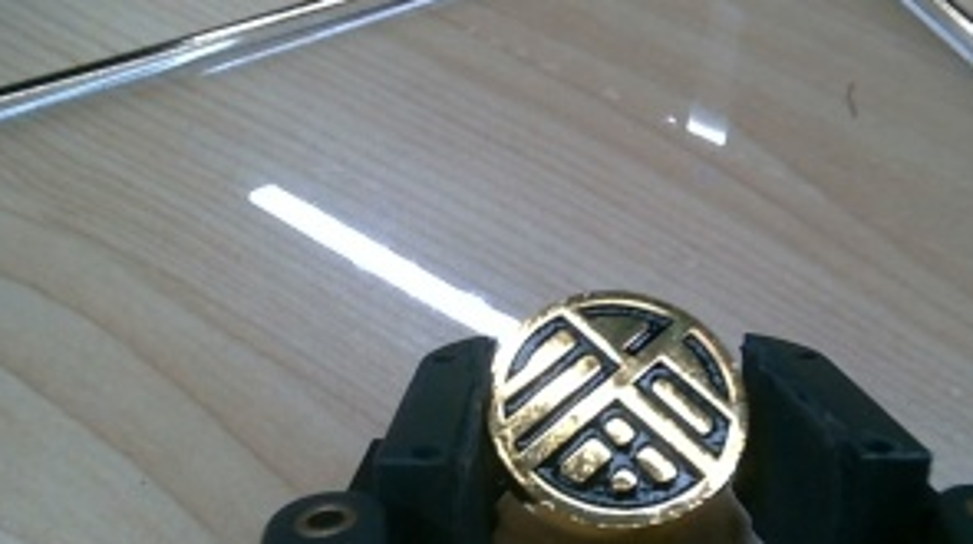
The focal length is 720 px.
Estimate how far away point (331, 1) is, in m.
0.168
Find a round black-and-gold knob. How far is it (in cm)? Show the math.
Pixel: (618, 410)
Endpoints: (618, 295), (618, 525)
Span in the image = 525 − 295 = 230 px
Actual span ≈ 2.9 cm
Depth = focal length × actual span ÷ span in the image = 720 × 2.9 ÷ 230 = 9.1 cm
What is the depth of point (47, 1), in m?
0.165
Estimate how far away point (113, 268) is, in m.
0.130
